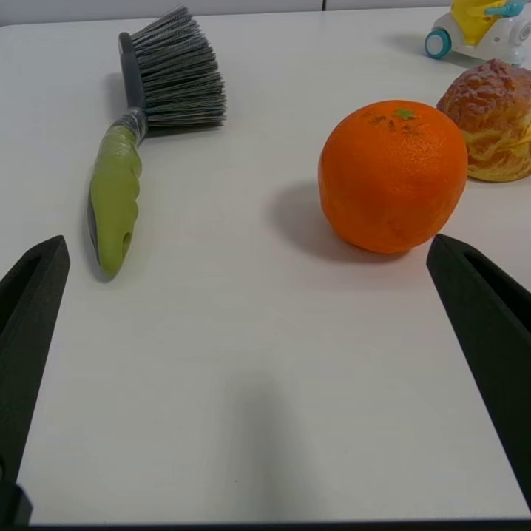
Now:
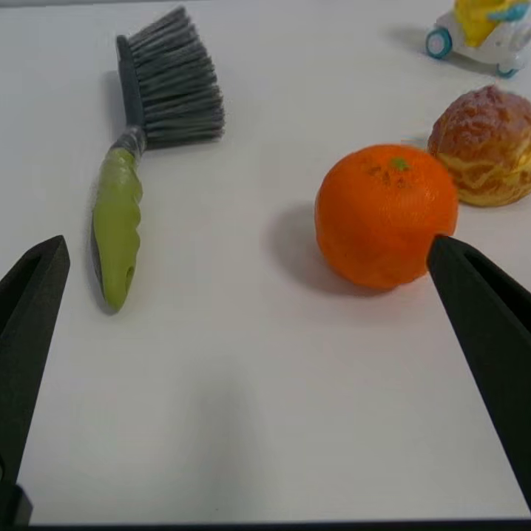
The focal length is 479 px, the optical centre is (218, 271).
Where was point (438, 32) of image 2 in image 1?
[436, 32]
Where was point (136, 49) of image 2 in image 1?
[138, 43]
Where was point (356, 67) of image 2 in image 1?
[356, 67]
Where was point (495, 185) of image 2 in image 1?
[503, 156]
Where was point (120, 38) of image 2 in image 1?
[122, 34]
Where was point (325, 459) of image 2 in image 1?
[336, 418]
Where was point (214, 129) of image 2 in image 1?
[216, 115]
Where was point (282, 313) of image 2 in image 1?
[286, 279]
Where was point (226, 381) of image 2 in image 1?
[227, 343]
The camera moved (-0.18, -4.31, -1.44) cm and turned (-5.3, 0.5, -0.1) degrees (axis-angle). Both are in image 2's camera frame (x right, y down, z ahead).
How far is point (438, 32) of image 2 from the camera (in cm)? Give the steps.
In image 1: (436, 32)
Lens distortion: small
Without the rotation = (436, 32) rotated by (5.3, -0.5, 0.1) degrees = (443, -25)
Parallax in y = -25 - 32 = -57 px
Pixels from centre = -25 - 271 = -296 px
Depth = (focal length · move down - pixels from centre · move ahead) / parallax = (479 · (-4.31) - (-296) · (-1.44)) / (-57) = (-2064.49 - 426.24) / (-57) = -2490.73 / (-57) = 43.7 cm
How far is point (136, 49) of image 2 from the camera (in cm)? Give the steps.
In image 1: (138, 43)
Lens distortion: small
Without the rotation = (138, 43) rotated by (5.3, -0.5, 0.1) degrees = (130, -15)
Parallax in y = -15 - 49 = -64 px
Pixels from centre = -15 - 271 = -286 px
Depth = (focal length · move down - pixels from centre · move ahead) / parallax = (479 · (-4.31) - (-286) · (-1.44)) / (-64) = (-2064.49 - 411.84) / (-64) = -2476.33 / (-64) = 38.7 cm
